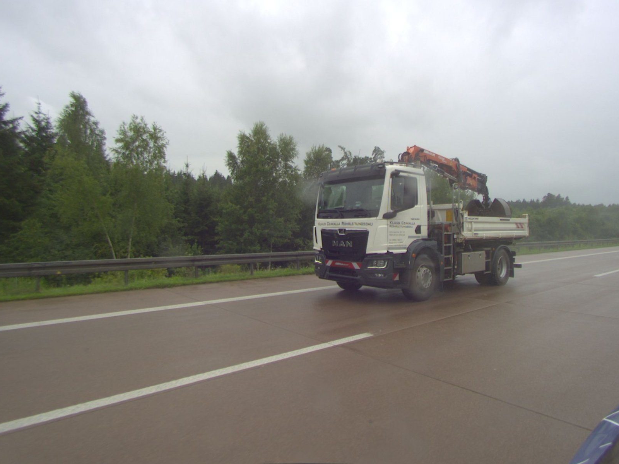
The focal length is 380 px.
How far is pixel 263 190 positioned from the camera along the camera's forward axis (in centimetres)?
3266

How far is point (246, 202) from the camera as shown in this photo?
97.8ft

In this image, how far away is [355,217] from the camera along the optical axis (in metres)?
8.56

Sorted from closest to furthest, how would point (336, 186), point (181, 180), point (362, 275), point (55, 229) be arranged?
point (362, 275) → point (336, 186) → point (55, 229) → point (181, 180)

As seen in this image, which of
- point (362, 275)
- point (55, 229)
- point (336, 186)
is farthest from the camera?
point (55, 229)

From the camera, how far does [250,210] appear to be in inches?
1157

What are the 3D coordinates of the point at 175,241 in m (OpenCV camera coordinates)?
(-10.13, 0.66, 28.92)

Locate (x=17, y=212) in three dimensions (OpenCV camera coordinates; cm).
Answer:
(-1777, -113, 2326)

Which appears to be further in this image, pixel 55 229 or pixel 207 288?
pixel 55 229

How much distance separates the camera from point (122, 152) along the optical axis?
24773 millimetres

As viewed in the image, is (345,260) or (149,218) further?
(149,218)

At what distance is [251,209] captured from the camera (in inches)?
1144

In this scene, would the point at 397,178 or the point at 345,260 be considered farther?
the point at 397,178

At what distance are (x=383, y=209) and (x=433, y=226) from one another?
1393mm

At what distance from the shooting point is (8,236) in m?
23.8

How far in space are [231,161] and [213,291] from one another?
82.8 ft

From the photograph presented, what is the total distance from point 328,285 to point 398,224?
7.12ft

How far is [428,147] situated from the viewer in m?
10.1

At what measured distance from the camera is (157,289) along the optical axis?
31.9 feet

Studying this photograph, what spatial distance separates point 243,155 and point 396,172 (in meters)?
25.6

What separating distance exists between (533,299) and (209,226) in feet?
101

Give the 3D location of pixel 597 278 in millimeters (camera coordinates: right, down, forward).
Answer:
(9040, 1398, 12137)

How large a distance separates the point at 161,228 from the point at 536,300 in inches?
1035
